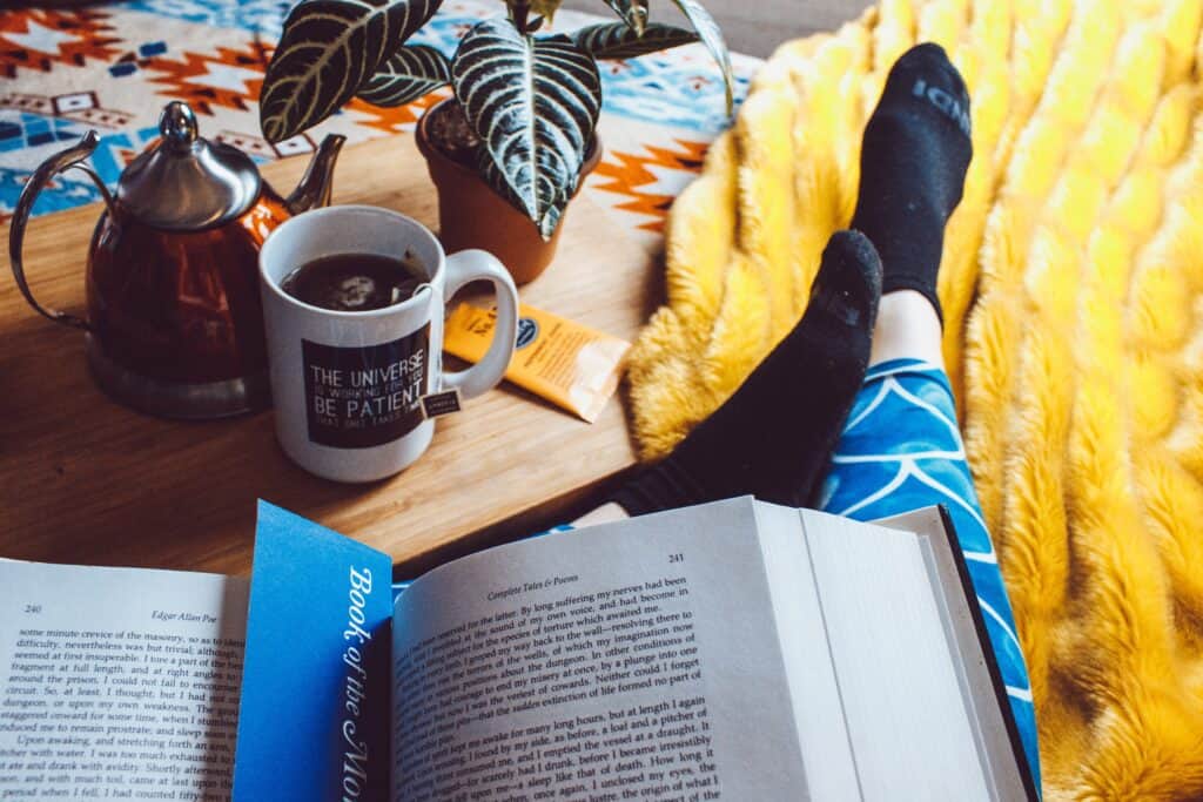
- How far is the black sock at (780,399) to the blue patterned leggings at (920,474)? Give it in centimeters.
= 7.7
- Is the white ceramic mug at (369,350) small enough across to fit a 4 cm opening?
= nope
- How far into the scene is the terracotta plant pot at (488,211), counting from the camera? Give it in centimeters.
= 60.4
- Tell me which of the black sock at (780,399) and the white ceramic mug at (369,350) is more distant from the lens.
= black sock
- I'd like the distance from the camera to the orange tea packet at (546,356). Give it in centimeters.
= 61.4
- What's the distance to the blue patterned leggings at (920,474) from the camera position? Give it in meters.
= 0.601
